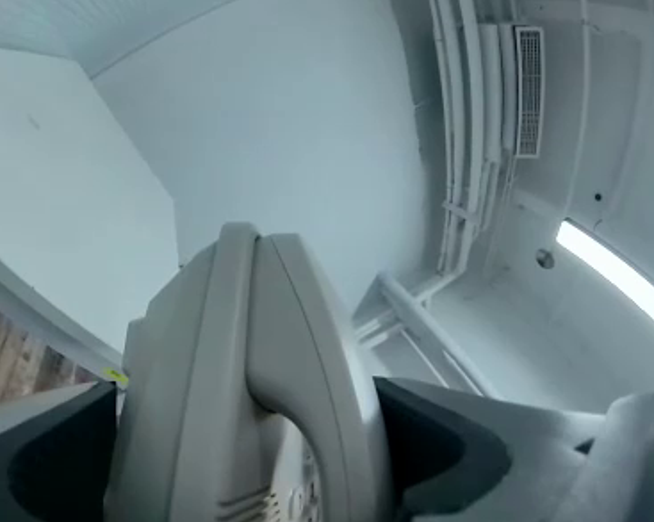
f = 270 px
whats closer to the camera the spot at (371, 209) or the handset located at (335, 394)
the handset located at (335, 394)
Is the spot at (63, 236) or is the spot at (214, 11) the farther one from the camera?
the spot at (214, 11)
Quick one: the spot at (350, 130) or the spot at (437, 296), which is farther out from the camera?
the spot at (437, 296)
